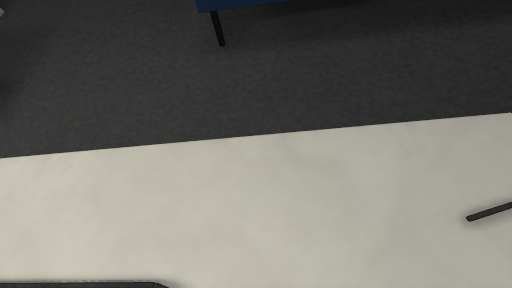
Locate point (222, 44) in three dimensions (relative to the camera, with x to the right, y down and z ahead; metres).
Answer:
(-0.333, -0.988, 2.580)

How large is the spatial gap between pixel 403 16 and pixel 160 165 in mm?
2656

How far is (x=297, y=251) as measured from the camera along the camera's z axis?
0.851 meters

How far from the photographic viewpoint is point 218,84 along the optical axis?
2.358m

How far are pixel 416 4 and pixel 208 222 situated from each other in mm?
2911

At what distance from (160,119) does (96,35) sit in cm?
160.9

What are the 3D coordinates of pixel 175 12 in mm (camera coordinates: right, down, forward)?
(-930, -1519, 3002)

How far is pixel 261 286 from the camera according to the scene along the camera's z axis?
2.671 ft

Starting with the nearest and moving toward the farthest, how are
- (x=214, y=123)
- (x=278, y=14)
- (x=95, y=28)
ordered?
(x=214, y=123)
(x=278, y=14)
(x=95, y=28)

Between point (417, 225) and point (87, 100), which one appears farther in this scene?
point (87, 100)

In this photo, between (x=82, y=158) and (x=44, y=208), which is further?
(x=82, y=158)

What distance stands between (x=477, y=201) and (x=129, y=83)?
267.1 cm

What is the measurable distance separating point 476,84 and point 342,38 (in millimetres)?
1131

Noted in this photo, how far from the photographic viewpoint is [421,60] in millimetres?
2207

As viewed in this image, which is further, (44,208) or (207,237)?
(44,208)

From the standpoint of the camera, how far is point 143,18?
302.1 centimetres

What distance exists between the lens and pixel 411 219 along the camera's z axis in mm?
857

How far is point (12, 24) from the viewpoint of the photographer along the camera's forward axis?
331.3 centimetres

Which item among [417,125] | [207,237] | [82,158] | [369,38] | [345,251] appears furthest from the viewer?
[369,38]

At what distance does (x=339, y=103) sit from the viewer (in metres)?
2.092

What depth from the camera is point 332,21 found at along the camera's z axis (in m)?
2.591

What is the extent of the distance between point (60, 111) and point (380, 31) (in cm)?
309.2

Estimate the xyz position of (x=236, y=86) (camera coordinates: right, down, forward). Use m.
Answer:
(-0.174, -0.513, 2.319)
